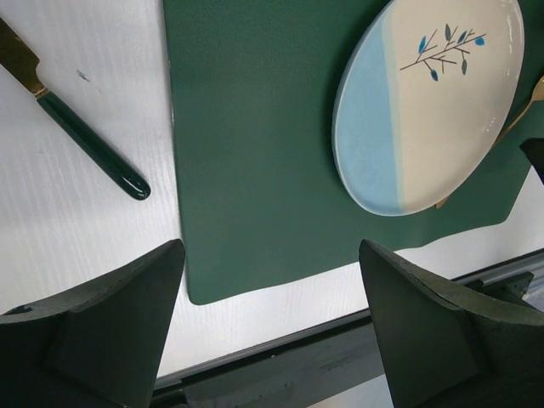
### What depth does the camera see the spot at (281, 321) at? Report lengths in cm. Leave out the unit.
35.5

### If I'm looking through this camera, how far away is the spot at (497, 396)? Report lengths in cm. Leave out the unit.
6.2

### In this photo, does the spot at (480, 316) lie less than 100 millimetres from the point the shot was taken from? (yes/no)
yes

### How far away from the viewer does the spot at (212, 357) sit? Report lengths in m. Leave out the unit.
0.336

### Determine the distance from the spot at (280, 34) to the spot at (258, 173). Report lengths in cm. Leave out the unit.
9.7

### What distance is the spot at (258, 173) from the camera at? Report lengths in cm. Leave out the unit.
25.7

